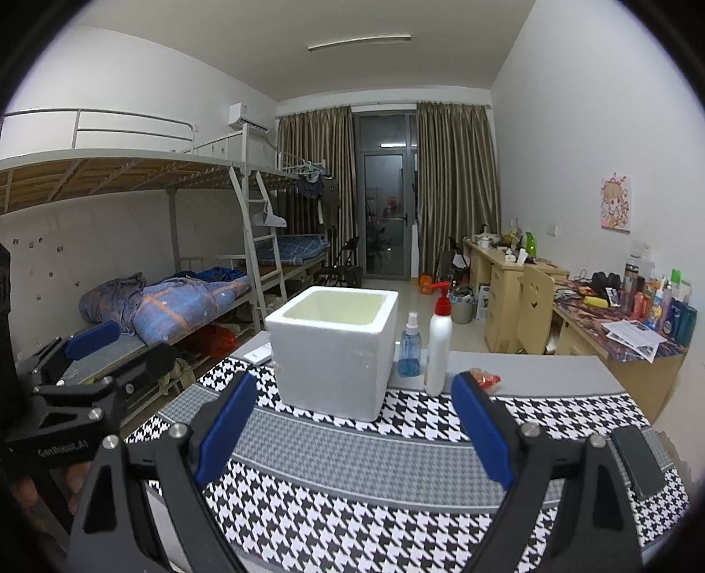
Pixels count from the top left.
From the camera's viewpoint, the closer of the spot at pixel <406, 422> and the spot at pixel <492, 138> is the spot at pixel <406, 422>.
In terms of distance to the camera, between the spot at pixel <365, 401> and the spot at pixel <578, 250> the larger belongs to the spot at pixel <578, 250>.
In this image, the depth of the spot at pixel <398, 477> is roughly 11 inches.
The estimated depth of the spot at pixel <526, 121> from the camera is 76 inches.
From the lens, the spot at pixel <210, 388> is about 18 inches away.
